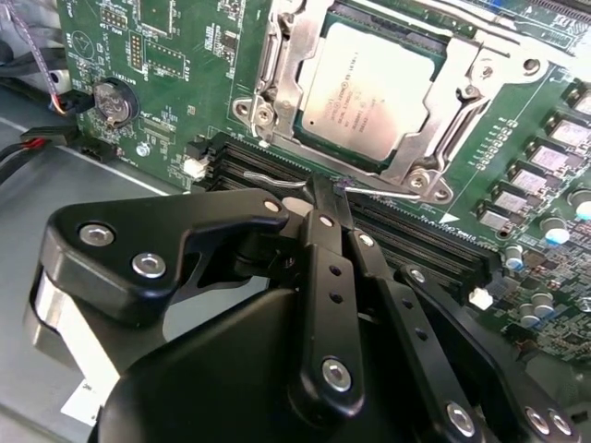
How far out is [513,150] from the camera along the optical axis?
134mm

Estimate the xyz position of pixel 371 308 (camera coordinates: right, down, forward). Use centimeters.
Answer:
(2.1, 2.4, 9.8)

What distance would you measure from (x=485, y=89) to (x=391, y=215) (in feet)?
0.212

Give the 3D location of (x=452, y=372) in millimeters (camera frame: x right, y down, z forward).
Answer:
(33, 32, 76)

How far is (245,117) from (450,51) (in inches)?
3.39

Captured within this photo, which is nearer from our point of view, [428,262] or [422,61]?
[422,61]

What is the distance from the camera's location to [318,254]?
9.6cm

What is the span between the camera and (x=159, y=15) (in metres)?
0.150

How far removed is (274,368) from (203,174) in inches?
4.96

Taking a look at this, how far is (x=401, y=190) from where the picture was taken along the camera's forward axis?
15.9 centimetres

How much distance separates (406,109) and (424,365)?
9.2 centimetres

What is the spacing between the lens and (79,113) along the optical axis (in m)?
0.185

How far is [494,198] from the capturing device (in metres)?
0.142

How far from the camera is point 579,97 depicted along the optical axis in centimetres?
11.3

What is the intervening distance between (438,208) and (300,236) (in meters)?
0.077

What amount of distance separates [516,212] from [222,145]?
12.9 cm

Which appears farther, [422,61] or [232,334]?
[422,61]

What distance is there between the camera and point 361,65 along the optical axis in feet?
0.419

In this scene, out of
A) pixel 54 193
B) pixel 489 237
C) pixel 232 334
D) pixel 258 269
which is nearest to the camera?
pixel 232 334

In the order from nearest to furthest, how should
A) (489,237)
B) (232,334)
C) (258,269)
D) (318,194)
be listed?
(232,334)
(258,269)
(318,194)
(489,237)

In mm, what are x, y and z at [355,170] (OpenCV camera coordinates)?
(26, -21, 159)

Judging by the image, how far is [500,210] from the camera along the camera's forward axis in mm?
145

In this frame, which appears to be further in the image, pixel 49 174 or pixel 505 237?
pixel 49 174
